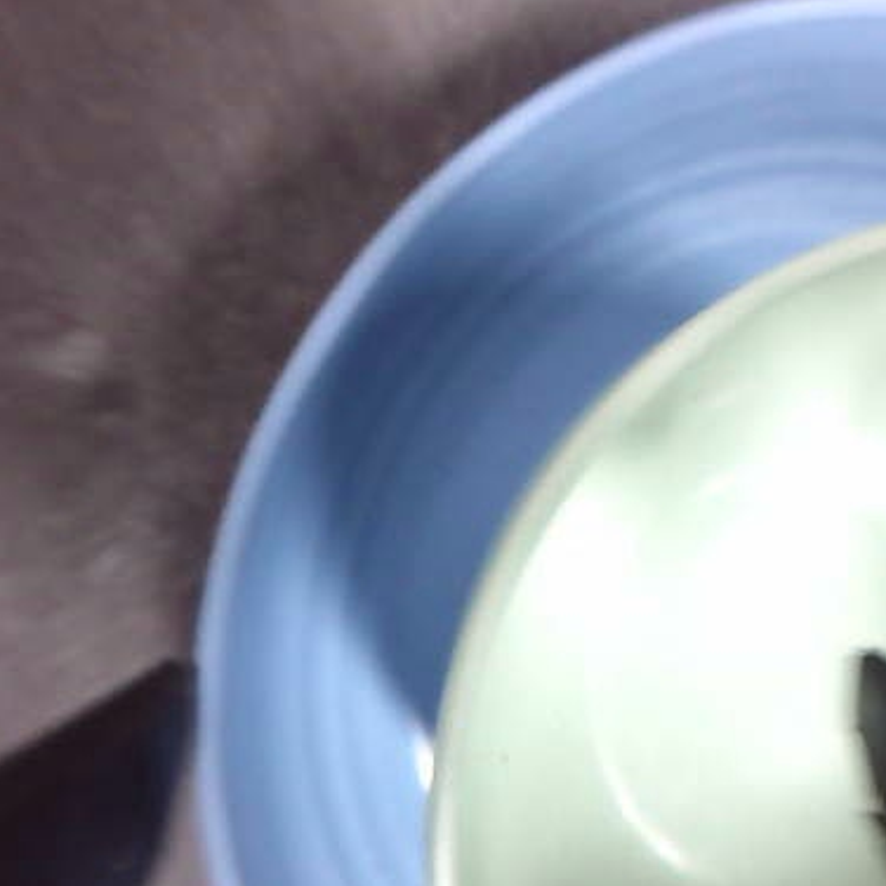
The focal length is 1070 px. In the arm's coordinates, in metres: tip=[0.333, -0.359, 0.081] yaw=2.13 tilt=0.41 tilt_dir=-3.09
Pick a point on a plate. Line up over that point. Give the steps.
Plate: pixel (774, 126)
Spot straight below the gripper: (493, 636)
Gap right in the image ≈ 0.044 m
Gap up in the image ≈ 0.075 m
Image right, in the arm's axes = (cos(yaw), sin(yaw)) = (cos(2.13), sin(2.13)) = (-0.531, 0.848)
Image up, in the arm's axes = (-sin(yaw), cos(yaw)) = (-0.848, -0.531)
Move = gap right × image right + gap up × image up = 0.044 × (-0.531, 0.848) + 0.075 × (-0.848, -0.531) = (-0.087, -0.003) m
New position = tip + move = (0.333, -0.359) + (-0.087, -0.003) = (0.246, -0.362) m
Distance to move = √((-0.087)² + (-0.003)²) = 0.087 m
Already lined up (within 0.02 m)? 0.087 ≥ 0.02, so no
